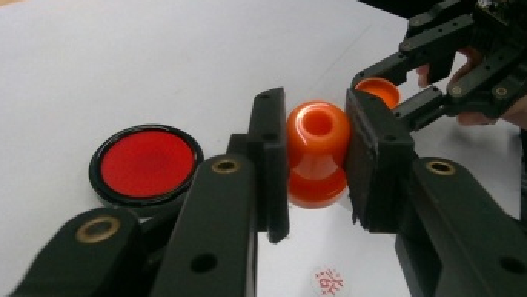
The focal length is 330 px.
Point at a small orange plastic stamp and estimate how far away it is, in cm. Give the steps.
Pixel: (317, 120)
Opposite edges: (318, 100), (318, 206)
Size in pixels = 206 - 100 = 106 px
Physical size ~ 3.5 cm
Distance from the camera = focal length * physical size / size in pixels = 330 * 3.5 / 106 = 10.9 cm
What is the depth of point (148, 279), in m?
0.064
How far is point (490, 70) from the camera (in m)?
0.187
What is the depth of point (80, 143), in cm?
22.7
